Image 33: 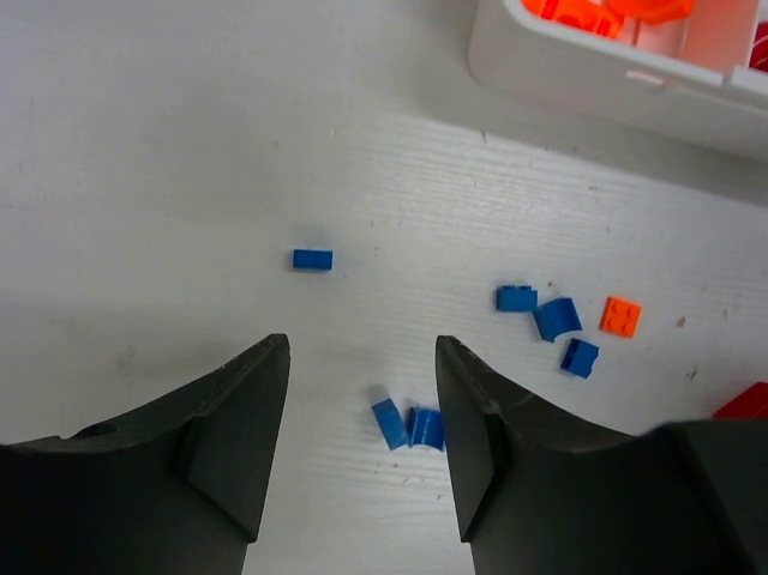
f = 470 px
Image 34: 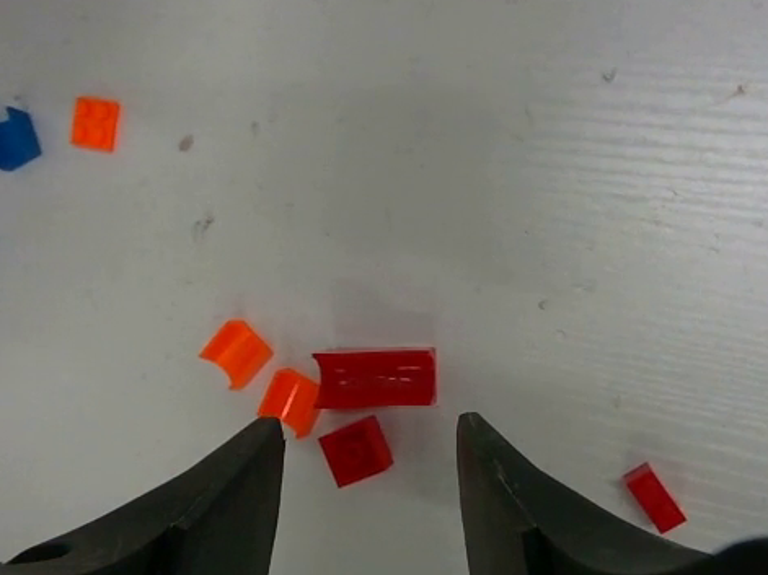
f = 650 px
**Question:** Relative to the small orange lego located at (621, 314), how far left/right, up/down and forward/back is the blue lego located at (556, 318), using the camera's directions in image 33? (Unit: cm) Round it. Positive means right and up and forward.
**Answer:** [-3, 0, -1]

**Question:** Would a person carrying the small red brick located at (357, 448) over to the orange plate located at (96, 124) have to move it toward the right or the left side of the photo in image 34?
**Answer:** left

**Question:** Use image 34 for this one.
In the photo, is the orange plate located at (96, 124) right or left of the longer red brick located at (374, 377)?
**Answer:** left

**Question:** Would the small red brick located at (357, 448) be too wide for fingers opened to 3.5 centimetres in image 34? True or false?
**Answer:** false

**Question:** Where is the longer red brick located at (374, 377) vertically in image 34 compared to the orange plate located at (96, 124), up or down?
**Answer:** down

